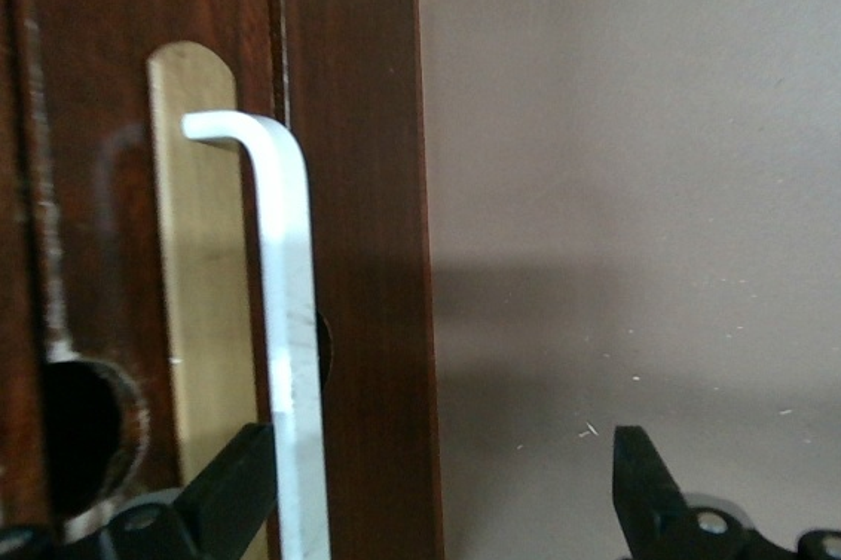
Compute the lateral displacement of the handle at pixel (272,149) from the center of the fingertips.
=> 1.7 in to the left, roughly.
